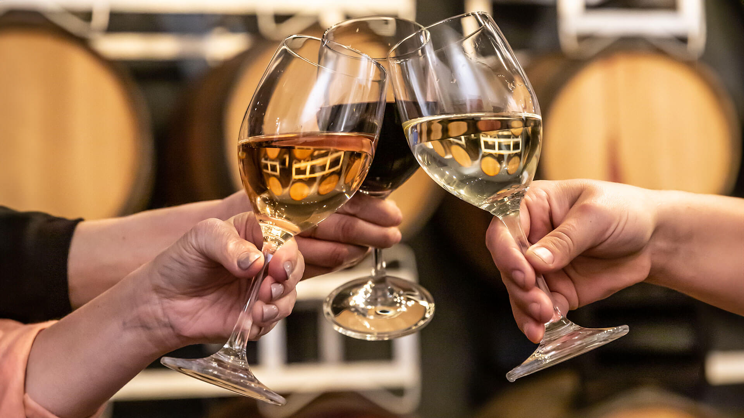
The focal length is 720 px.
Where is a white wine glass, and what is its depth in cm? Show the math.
Location: (480, 140)
Edge pixels: (435, 24), (569, 357)
Size in pixels = √((569 − 435)² + (357 − 24)²) = 359 px
Physical size ≈ 21.5 cm
Depth = focal length × physical size / size in pixels = 720 × 21.5 / 359 = 43.1 cm
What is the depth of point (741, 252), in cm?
55.4
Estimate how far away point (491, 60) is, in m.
0.429
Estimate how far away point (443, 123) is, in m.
0.427
